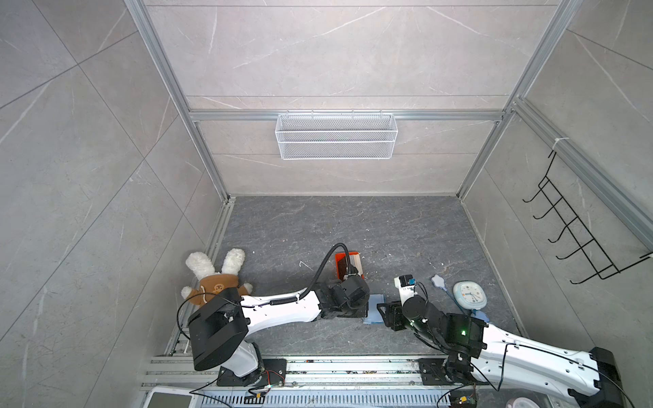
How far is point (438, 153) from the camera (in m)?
1.08
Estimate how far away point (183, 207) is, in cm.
93.0
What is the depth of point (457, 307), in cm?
87.8
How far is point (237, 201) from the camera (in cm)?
122.4
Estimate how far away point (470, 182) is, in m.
1.20
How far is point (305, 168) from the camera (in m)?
1.15
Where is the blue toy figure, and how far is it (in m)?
(438, 281), 0.931 m
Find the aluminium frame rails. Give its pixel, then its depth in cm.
(564, 146), 69.2 cm
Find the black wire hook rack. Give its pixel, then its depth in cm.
(587, 242), 63.8 cm
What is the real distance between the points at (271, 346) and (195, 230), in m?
0.56
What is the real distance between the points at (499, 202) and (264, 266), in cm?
97.9
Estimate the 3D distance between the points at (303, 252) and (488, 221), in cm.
82.4
